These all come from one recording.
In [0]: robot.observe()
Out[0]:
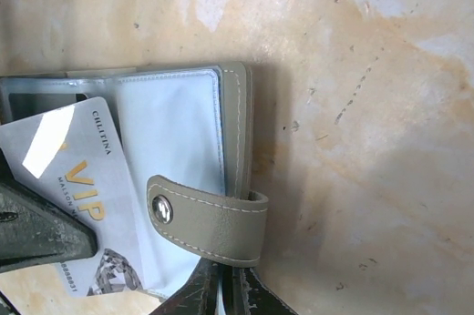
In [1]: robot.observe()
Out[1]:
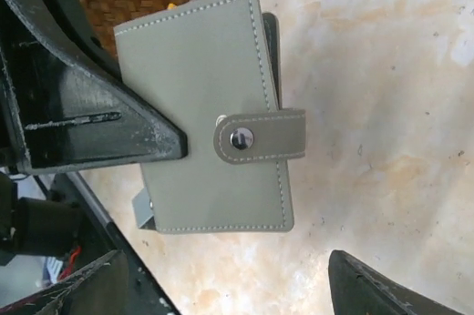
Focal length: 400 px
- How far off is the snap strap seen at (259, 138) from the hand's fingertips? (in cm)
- Roughly 5.2 centimeters.
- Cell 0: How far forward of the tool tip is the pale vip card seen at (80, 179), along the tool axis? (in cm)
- Roughly 3.7 centimeters.
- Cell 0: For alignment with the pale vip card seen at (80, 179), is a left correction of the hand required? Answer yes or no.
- Yes.
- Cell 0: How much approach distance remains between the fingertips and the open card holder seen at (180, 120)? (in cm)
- Roughly 3.2 centimeters.
